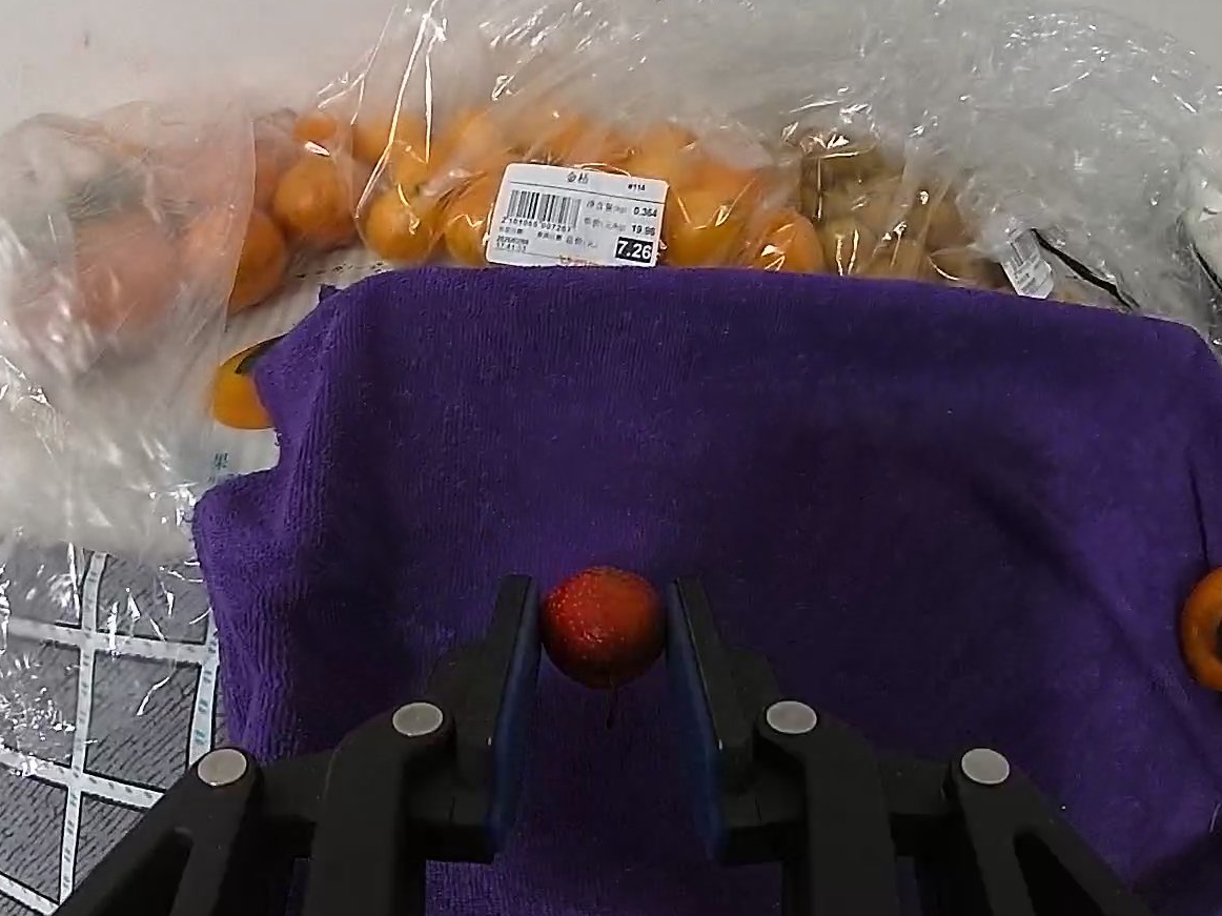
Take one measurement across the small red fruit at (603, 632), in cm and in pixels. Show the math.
True size ≈ 2.2 cm
Endpoints: (603, 567), (603, 688)
Apparent size = 688 - 567 = 121 px
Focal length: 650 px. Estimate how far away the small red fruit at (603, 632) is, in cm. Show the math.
Distance from the camera = focal length · true size / apparent size = 650 · 2.2 / 121 = 11.8 cm
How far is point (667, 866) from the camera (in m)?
0.111
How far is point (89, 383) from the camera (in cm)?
14.0
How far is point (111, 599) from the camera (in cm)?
13.3
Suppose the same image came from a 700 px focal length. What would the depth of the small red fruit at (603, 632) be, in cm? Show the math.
Distance from the camera = focal length · true size / apparent size = 700 · 2.2 / 121 = 12.7 cm
